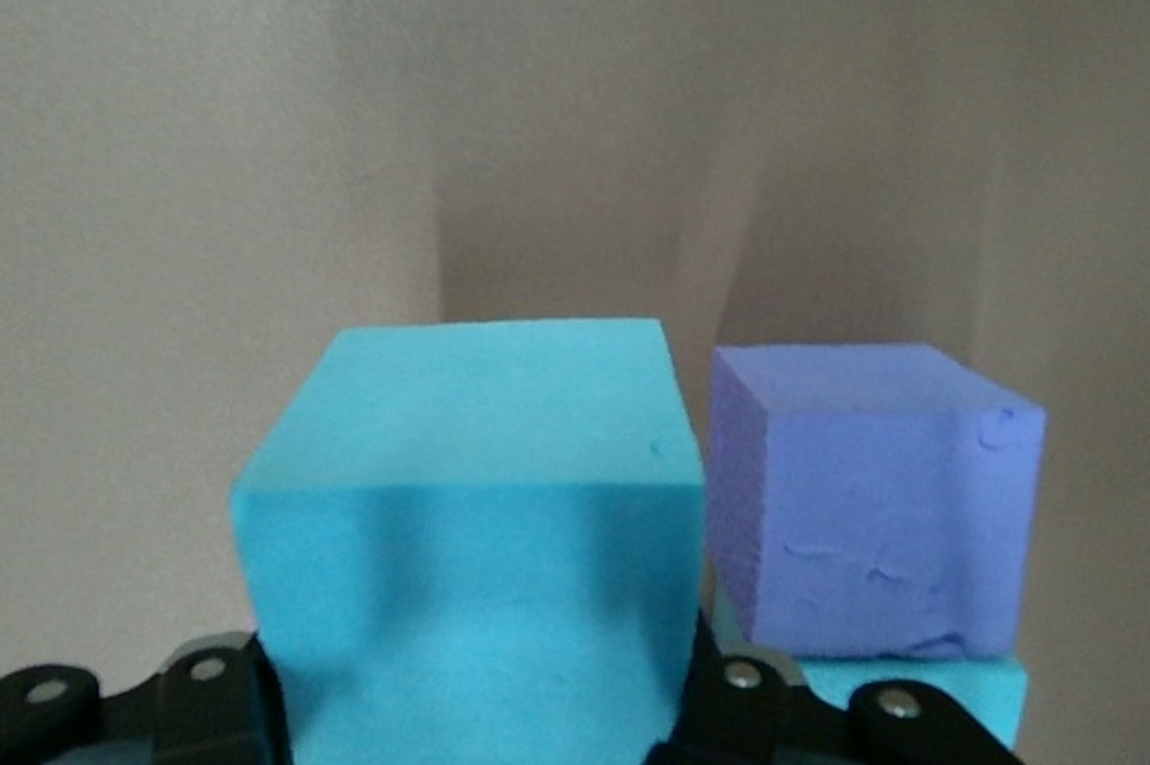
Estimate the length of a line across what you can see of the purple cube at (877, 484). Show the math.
Real size ≈ 7.8 cm
Opposite edges: (877, 347), (877, 656)
Apparent size = 656 - 347 = 309 px
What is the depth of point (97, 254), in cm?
21.0
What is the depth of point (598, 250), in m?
0.22
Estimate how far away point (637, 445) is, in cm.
11.3
